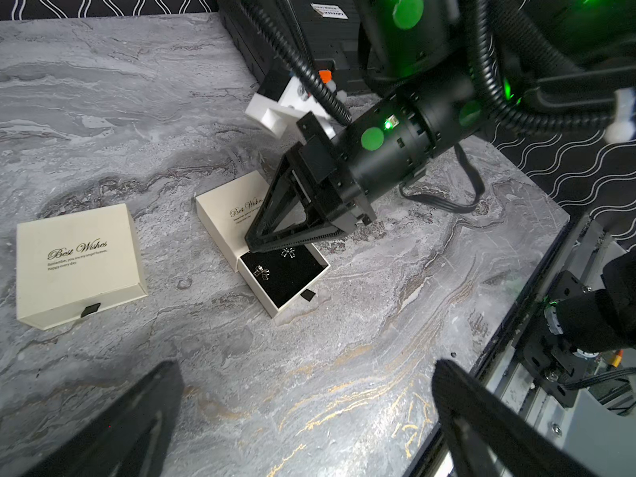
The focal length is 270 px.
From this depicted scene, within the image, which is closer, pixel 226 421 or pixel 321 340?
pixel 226 421

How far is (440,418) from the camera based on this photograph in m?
0.099

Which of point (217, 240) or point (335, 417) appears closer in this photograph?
point (335, 417)

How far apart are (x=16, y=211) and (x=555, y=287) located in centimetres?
67.9

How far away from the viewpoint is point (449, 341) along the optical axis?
32.8 centimetres

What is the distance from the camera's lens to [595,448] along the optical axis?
0.315 m

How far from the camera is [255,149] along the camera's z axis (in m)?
0.374

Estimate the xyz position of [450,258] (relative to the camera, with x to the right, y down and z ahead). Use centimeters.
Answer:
(18.8, 2.5, 39.0)

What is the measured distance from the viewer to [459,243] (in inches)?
16.12

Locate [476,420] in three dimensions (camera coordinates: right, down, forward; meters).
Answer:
(0.044, 0.047, 0.077)

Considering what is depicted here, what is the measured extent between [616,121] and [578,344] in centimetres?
32.3

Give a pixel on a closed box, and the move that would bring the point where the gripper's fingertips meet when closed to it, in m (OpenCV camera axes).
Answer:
(74, 264), offset (-0.196, -0.026, 0.115)

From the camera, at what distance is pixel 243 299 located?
0.908 ft

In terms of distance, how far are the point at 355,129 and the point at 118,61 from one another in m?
0.411

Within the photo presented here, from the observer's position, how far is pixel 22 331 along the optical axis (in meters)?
0.212

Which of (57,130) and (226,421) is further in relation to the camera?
(57,130)

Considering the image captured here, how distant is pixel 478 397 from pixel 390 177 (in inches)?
5.45

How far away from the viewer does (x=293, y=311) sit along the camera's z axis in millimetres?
286
